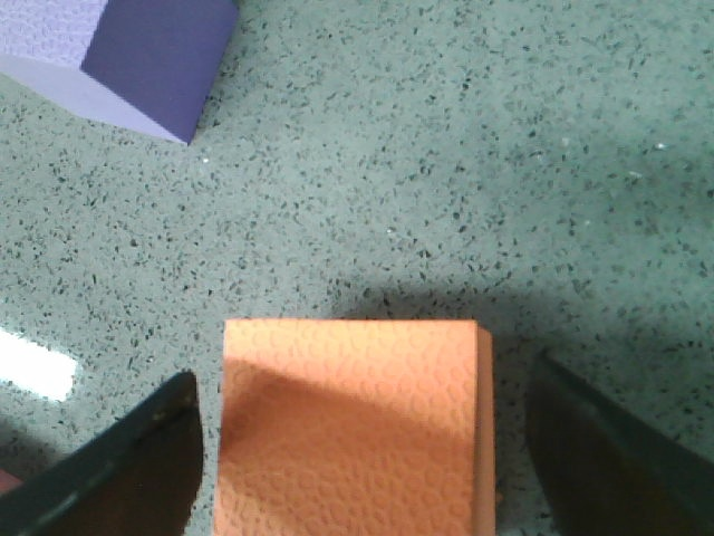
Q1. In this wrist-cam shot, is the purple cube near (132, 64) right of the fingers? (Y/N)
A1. N

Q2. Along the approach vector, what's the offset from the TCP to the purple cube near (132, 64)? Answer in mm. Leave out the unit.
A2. 92

